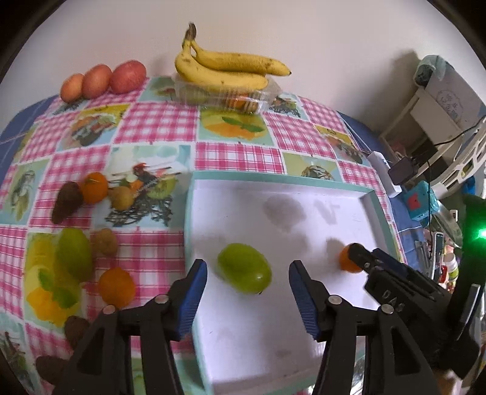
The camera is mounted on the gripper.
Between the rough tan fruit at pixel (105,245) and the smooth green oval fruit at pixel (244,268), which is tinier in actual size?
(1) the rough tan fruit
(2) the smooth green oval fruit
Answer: (1) the rough tan fruit
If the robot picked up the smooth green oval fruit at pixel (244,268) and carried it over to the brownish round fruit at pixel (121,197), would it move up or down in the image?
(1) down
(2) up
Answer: (2) up
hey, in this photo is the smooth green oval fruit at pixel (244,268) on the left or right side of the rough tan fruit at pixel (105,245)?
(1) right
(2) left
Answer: (1) right
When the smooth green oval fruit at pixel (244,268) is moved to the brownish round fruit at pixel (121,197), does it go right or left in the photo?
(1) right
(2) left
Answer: (2) left
